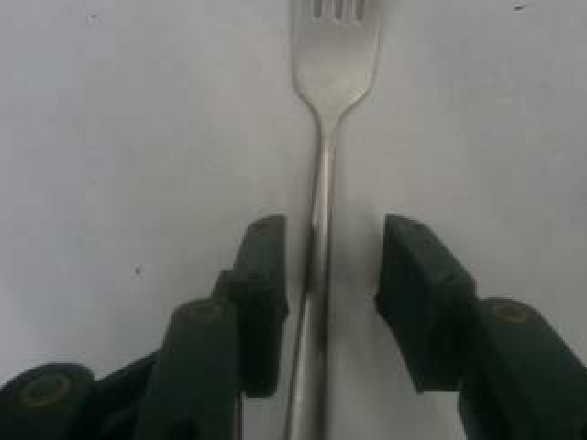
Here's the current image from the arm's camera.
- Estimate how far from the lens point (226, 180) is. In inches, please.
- Roughly 4.6 inches
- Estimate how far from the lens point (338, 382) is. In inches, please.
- Roughly 4.6 inches
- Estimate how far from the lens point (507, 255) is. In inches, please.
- Roughly 4.5 inches
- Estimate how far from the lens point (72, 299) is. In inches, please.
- Roughly 4.7 inches
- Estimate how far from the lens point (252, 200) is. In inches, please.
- Roughly 4.6 inches
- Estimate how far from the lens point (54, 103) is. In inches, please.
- Roughly 4.6 inches
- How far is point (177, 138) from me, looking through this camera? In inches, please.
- Roughly 4.6 inches
